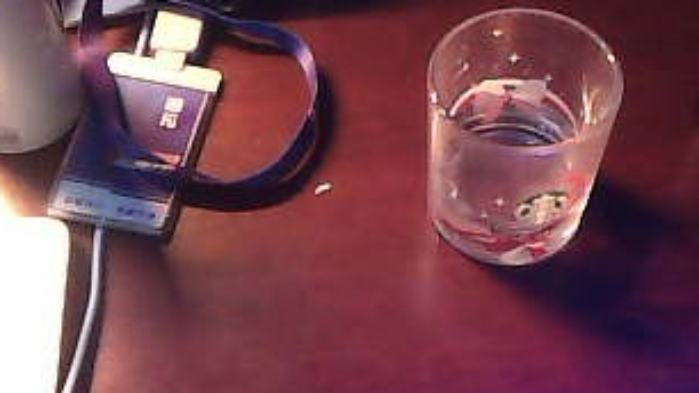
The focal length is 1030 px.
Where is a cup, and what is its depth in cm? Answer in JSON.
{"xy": [524, 85], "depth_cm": 45.8}
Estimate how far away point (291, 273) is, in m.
0.479
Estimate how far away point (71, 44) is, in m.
0.556
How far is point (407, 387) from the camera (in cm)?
44.6
